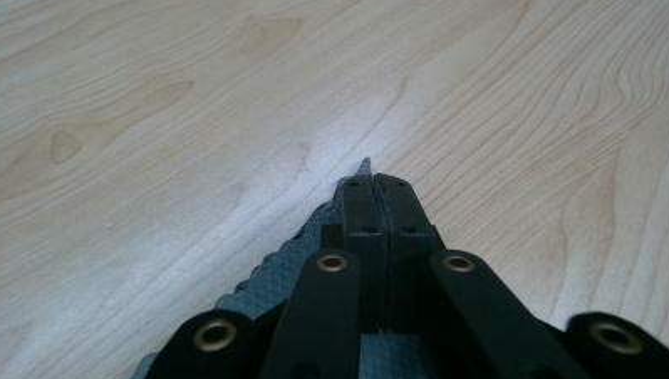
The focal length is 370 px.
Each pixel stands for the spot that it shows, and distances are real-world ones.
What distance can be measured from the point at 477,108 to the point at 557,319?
10.1cm

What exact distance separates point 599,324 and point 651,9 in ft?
0.898

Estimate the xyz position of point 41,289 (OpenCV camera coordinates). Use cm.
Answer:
(-10.1, 3.4, 12.5)

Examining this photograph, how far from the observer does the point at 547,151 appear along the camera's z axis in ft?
0.572

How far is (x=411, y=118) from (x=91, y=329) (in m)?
0.152

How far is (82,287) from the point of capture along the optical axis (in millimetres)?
127

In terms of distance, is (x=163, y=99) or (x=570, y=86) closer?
(x=163, y=99)

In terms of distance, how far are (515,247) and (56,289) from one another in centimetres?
17.4

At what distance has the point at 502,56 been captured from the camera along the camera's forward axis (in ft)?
0.649

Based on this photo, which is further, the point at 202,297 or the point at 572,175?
the point at 572,175

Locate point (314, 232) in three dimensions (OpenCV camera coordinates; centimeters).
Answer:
(-0.7, 1.5, 12.5)

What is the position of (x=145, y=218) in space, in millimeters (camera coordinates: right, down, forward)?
(-72, 11, 139)

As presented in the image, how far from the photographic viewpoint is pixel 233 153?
6.10 inches

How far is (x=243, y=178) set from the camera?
5.93 inches

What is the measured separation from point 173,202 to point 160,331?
1.87 inches

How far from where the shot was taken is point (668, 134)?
0.188 m

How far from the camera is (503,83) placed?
19.0 centimetres

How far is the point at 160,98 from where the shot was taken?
162 mm

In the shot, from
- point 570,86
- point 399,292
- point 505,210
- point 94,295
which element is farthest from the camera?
point 570,86

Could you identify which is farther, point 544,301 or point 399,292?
point 544,301

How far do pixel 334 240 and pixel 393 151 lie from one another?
3.18 inches

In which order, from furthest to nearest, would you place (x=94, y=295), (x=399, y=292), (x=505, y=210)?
(x=505, y=210) → (x=94, y=295) → (x=399, y=292)

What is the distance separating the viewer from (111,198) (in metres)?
0.141
